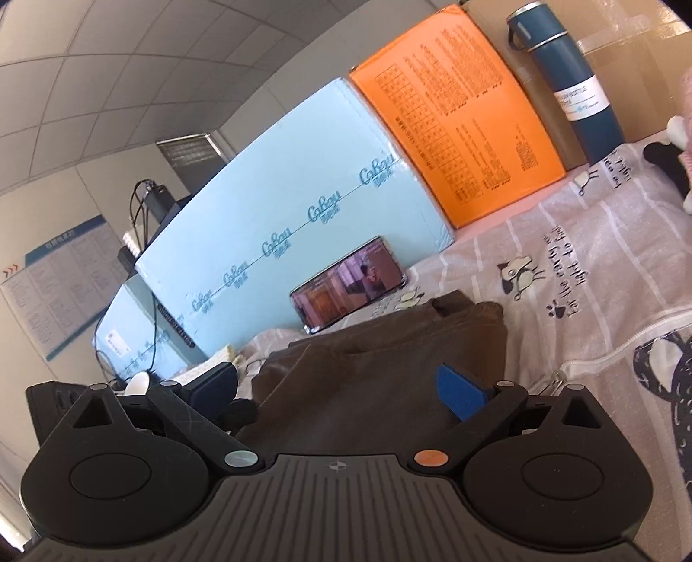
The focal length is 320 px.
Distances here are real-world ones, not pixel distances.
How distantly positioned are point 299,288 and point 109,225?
2697 millimetres

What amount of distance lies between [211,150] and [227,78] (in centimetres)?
119.4

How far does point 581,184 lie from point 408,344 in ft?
0.86

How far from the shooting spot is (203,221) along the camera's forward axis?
46.0cm

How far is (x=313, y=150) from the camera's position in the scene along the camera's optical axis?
0.40m

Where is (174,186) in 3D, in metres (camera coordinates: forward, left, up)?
(3.102, 1.752, 1.112)

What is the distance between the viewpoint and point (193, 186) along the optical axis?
11.026 feet

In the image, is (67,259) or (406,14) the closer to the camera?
(67,259)

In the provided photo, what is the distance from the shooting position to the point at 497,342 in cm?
18.1

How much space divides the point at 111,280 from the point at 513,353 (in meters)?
2.74

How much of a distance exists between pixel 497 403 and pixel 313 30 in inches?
163.40

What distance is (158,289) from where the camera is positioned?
521 millimetres

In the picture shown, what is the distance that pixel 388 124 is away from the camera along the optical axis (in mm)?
420

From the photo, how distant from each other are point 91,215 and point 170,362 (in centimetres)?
244.1

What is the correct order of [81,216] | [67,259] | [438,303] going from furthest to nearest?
[81,216], [67,259], [438,303]

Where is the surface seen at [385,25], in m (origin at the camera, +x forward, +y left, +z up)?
(2.864, -0.602, 3.115)

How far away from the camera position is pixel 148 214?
58.6cm

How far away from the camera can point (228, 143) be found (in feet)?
13.27

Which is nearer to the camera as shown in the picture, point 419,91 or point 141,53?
point 419,91

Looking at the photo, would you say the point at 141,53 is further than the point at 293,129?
Yes

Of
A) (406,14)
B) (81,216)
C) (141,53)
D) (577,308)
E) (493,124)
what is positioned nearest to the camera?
(577,308)

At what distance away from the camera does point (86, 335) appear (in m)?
1.80

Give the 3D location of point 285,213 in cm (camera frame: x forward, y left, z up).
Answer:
(43.8, 6.8, 10.4)
